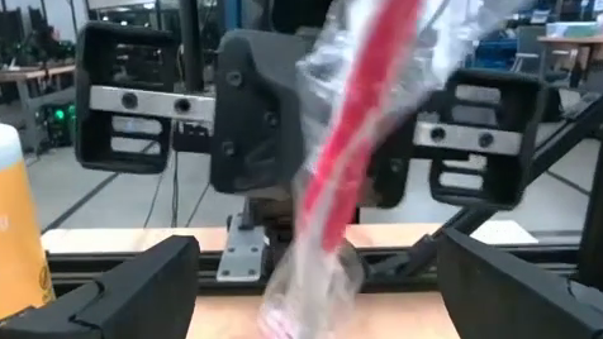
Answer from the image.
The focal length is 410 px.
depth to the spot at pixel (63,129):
165.7 inches
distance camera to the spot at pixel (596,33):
162.8 inches
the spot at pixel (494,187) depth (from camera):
7.0 inches
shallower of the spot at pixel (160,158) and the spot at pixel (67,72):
the spot at pixel (160,158)
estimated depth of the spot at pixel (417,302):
18.1 inches
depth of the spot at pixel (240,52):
5.4 inches
